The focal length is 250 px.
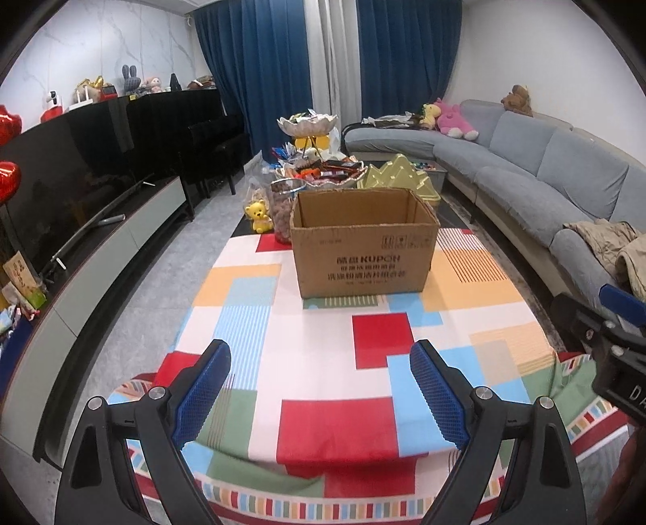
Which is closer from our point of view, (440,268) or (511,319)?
(511,319)

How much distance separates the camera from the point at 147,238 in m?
1.233

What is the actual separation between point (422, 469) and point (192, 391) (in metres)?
0.366

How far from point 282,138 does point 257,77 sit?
81.5 cm

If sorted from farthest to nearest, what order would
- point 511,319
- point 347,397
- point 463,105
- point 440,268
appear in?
point 463,105 > point 440,268 > point 511,319 > point 347,397

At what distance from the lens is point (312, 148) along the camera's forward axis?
1.027 m

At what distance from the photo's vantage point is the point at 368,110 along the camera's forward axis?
2.296 metres

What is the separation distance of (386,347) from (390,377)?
0.052 meters

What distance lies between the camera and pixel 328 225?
51.4 cm

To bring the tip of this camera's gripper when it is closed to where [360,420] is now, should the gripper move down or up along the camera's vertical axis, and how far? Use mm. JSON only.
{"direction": "down", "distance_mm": 154}

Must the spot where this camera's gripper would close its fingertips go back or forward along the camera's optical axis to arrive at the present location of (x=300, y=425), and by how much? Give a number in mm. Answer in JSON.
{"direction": "forward", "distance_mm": 150}

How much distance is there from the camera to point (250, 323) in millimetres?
424

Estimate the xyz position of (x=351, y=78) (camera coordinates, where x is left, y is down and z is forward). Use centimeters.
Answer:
(-34.2, -213.4, 207.1)

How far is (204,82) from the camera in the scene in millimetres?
1865

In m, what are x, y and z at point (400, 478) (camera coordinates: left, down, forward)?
(-0.117, 0.298, 0.258)

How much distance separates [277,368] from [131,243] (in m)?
1.269

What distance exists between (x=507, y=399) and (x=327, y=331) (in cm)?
31.8

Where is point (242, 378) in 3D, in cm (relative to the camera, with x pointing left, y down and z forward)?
(11.8, 15.7, 33.9)

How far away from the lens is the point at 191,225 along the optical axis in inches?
67.54

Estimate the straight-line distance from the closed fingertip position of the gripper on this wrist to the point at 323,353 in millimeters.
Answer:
253

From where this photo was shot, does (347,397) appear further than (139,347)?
No

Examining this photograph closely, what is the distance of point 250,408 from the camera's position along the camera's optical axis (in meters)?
0.301

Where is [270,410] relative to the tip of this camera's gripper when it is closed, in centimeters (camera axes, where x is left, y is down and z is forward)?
(6.8, 15.1, 16.9)

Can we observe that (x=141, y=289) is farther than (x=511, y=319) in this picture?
Yes

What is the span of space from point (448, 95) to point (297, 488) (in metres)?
3.423

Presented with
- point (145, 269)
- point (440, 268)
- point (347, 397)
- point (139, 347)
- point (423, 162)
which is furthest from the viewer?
point (423, 162)

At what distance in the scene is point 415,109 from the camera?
87.62 inches
